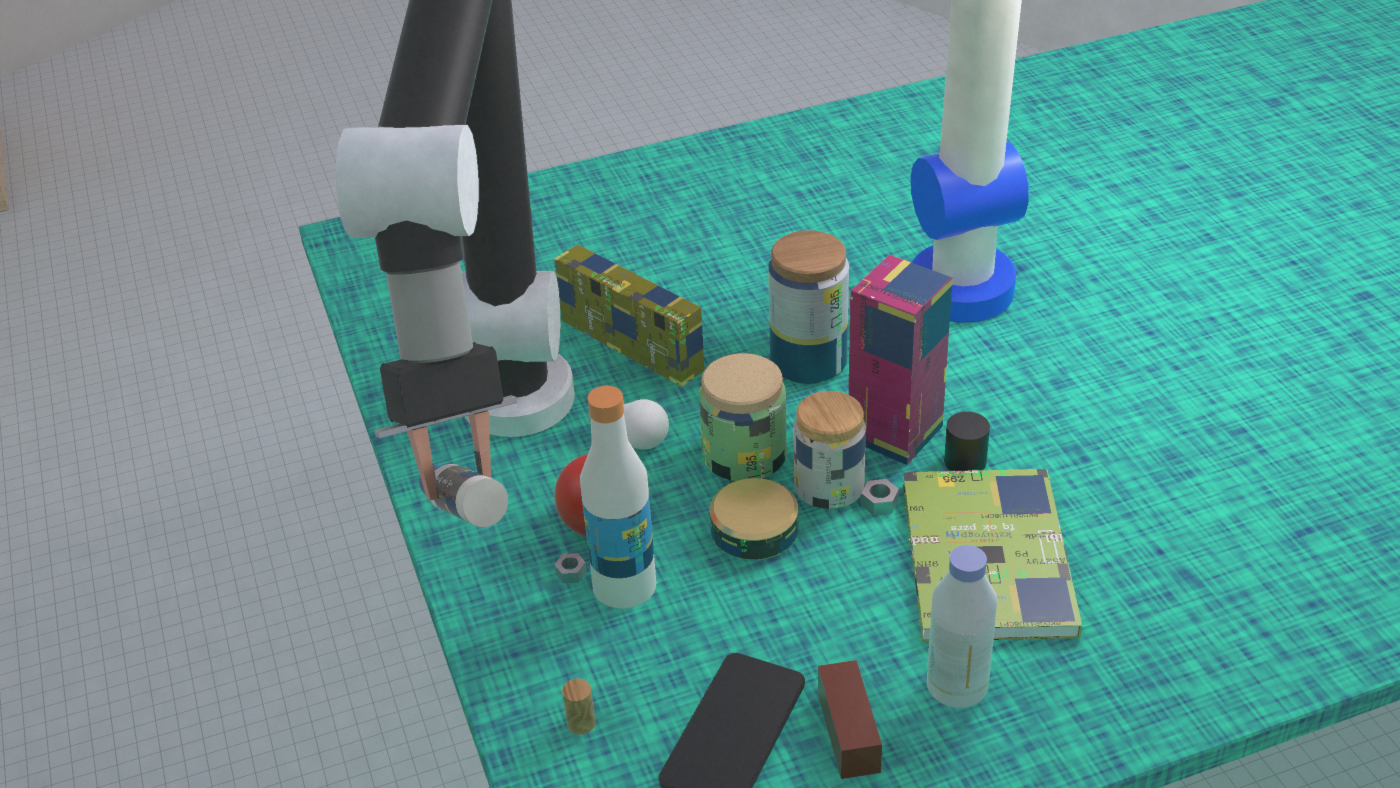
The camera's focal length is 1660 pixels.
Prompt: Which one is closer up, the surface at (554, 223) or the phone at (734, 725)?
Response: the phone at (734, 725)

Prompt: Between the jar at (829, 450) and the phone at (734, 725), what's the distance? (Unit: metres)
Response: 0.29 meters

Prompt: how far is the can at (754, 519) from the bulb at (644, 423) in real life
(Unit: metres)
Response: 0.17 meters

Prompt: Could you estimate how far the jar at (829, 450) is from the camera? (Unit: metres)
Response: 1.58 meters

